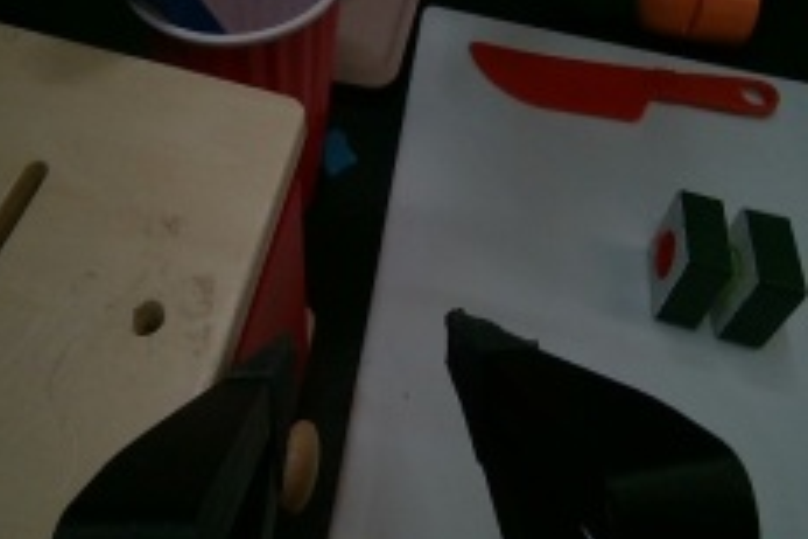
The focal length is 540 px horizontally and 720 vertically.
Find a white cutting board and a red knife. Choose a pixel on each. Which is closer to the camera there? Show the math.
White cutting board: pixel (512, 211), depth ≈ 28.4 cm
Red knife: pixel (540, 78), depth ≈ 33.4 cm
Comparison: 28.4 < 33.4
Answer: white cutting board
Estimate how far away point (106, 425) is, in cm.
12.2
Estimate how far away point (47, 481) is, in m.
0.116
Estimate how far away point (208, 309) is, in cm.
13.6
